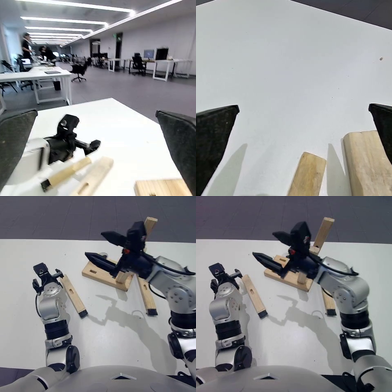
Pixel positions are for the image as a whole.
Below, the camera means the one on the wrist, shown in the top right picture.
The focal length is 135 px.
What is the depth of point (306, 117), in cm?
17.6
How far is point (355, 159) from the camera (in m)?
0.14
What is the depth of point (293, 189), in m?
0.12
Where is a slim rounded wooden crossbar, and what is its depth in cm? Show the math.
Pixel: (305, 180)
Endpoints: (292, 179), (320, 187)
Apparent size = sqrt((320 - 292)**2 + (187 - 179)**2) = 29 px
Actual size ~ 2.6 cm
Depth = focal length * actual size / apparent size = 135 * 2.6 / 29 = 12.1 cm
